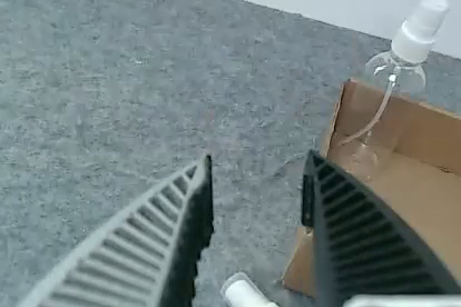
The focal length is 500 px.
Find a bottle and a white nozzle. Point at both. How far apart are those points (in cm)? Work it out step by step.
Bottle: pixel (394, 70), depth ≈ 36.4 cm
White nozzle: pixel (412, 45), depth ≈ 33.9 cm
Difference in the image plane ≈ 1.7 cm
Depth difference = 36.4 − 33.9 = 2.5 cm
Total distance = √(difference in the image plane² + depth difference²) = √(1.7² + 2.5²) = 3.0 cm
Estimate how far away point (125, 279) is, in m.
0.087
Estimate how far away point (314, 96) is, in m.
0.471
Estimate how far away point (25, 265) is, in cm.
29.9
